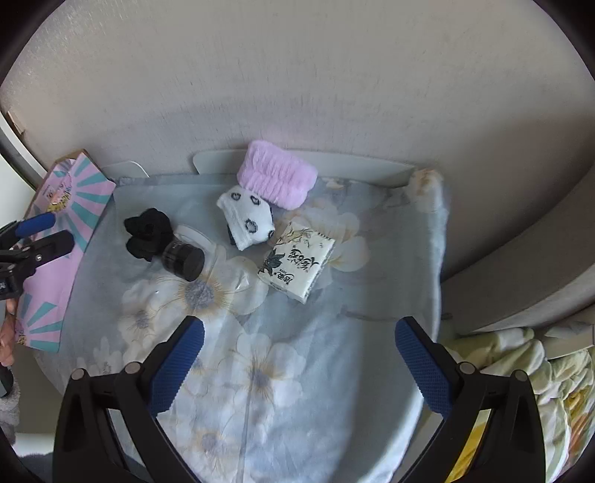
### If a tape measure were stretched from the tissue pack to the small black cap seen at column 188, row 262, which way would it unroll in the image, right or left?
Left.

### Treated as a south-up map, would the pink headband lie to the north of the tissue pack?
No.

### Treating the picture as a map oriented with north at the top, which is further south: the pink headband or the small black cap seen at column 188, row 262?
The small black cap.

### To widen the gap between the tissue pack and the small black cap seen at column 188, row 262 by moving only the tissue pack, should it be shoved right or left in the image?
Right.

